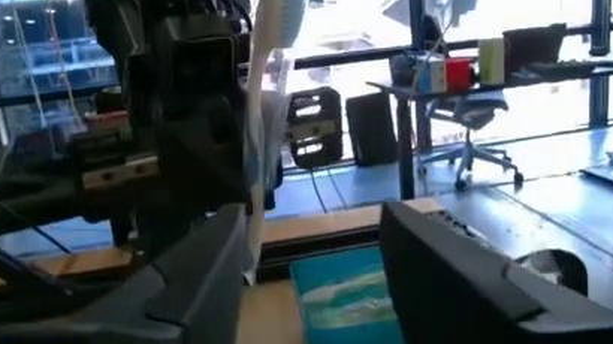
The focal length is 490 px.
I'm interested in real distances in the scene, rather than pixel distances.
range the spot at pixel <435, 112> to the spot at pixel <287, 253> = 112 inches.
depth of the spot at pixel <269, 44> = 8 inches.
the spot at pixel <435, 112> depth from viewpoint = 131 inches.
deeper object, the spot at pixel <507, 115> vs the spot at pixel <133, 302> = The spot at pixel <507, 115>.
